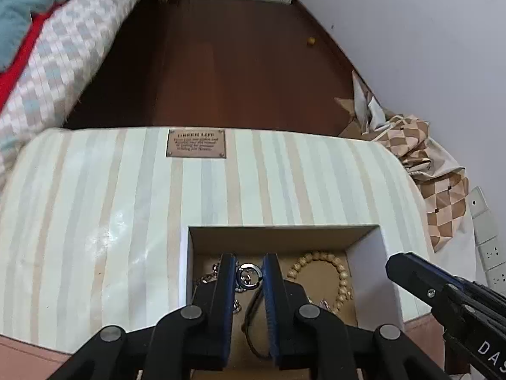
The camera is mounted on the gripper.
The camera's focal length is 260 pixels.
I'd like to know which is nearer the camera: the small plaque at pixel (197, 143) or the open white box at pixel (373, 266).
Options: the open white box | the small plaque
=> the open white box
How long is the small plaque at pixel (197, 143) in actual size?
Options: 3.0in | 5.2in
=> 3.0in
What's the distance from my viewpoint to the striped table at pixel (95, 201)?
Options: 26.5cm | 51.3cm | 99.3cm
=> 26.5cm
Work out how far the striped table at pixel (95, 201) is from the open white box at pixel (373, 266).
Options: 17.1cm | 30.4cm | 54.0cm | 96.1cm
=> 30.4cm
